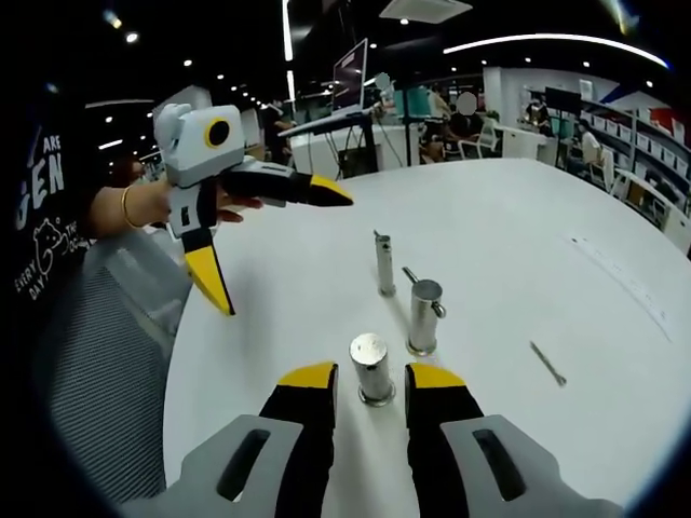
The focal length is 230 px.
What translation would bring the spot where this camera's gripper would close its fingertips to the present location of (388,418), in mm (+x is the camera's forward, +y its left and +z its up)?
(5, -15, -45)

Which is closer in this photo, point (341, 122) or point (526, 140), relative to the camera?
point (341, 122)

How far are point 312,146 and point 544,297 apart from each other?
6.340 ft

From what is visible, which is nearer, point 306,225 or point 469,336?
point 469,336

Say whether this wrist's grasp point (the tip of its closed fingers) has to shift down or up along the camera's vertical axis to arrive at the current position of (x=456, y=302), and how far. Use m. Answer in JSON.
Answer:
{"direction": "up", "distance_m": 0.024}

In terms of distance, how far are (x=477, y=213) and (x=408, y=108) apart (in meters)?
1.607

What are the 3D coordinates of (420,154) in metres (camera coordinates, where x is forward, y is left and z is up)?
(2.003, -0.587, 1.063)

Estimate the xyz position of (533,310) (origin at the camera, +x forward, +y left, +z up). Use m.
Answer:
(0.176, -0.173, -0.047)

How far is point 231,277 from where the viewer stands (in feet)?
0.943

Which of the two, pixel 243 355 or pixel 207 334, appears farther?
pixel 207 334

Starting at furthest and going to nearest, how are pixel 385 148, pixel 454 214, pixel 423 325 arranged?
pixel 385 148, pixel 454 214, pixel 423 325

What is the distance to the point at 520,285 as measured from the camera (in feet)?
0.673

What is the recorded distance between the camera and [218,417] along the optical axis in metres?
0.130

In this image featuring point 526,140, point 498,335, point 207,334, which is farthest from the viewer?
point 526,140

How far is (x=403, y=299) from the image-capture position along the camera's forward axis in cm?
22.0

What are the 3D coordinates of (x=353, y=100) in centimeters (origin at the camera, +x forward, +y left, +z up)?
(55.9, 2.1, 48.8)

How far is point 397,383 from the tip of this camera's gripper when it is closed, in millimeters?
45

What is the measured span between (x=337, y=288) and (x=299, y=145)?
1.885 m

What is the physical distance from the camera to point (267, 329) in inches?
8.19

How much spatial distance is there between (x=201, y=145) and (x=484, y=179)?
57.0cm

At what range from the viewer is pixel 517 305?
185 mm

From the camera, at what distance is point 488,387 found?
0.132 meters

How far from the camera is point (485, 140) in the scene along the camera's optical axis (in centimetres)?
281.9

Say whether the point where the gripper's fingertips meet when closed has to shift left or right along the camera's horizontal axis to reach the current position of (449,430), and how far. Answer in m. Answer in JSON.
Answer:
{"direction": "right", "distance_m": 0.023}

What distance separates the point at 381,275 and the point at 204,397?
0.681 feet

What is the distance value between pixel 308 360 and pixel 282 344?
0.033 m

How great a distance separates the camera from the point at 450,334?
0.178 m
